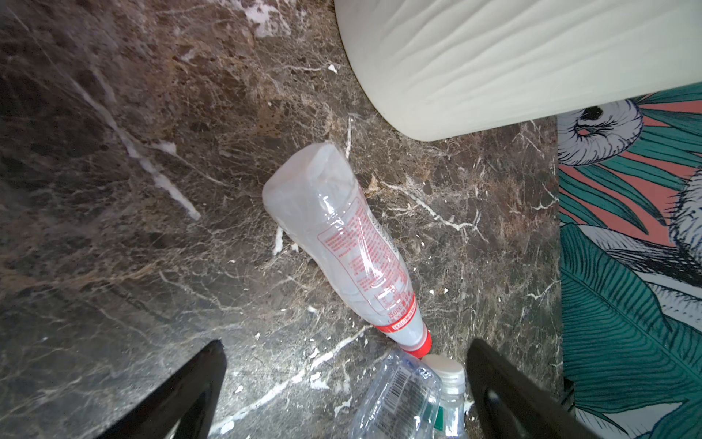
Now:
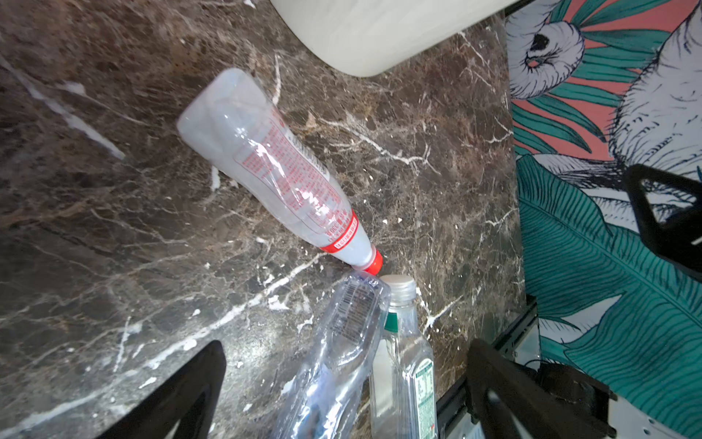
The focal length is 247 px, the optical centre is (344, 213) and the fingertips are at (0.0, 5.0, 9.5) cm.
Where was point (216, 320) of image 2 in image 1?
[257, 399]
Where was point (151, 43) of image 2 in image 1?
[242, 105]
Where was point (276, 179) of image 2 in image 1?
[353, 258]
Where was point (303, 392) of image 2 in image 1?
out of view
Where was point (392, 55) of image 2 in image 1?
[466, 129]
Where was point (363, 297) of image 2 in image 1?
[415, 392]
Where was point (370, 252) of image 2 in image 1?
[421, 332]
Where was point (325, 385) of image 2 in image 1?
out of view
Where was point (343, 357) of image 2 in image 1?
out of view
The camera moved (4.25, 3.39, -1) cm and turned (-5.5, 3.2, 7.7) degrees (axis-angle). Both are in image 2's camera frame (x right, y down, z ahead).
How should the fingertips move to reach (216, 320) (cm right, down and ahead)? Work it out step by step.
Same point in image 1: (257, 399)
Lens distortion: small
With the camera's turn undone = (257, 399) rotated by (5.5, -3.2, -7.7) degrees = (271, 377)
Disparity in y = 377 - 320 = 57 px
Pixels from centre = 377 - 213 = 164 px
Depth = (focal length · move down - pixels from centre · move ahead) / disparity = (247 · 3.39 - 164 · (-1)) / 57 = (837.33 - (-164)) / 57 = 1001.33 / 57 = 17.6 cm
Right of the camera ≈ -9.2 cm
Down from the camera ≈ 7.2 cm
From the fingertips = (right, down, depth) - fingertips = (-9.2, 7.2, 17.6) - (0.0, 5.0, 9.5) = (-9.2, 2.2, 8.1) cm
Between the fingers? no
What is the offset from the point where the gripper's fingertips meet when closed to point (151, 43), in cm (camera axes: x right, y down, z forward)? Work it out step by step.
Same point in image 1: (242, 105)
Lens distortion: small
With the camera's turn undone = (242, 105) rotated by (5.5, -3.2, -7.7) degrees = (204, 89)
Disparity in x = 204 - 151 = 53 px
Pixels from centre = 204 - 344 = -140 px
Depth = (focal length · move right - pixels from centre · move ahead) / disparity = (247 · 4.25 - (-140) · (-1)) / 53 = (1049.75 - 140) / 53 = 909.75 / 53 = 17.2 cm
Right of the camera ≈ -13.5 cm
Down from the camera ≈ -11.1 cm
From the fingertips = (right, down, depth) - fingertips = (-13.5, -11.1, 17.2) - (0.0, 5.0, 9.5) = (-13.5, -16.1, 7.7) cm
Between the fingers? no
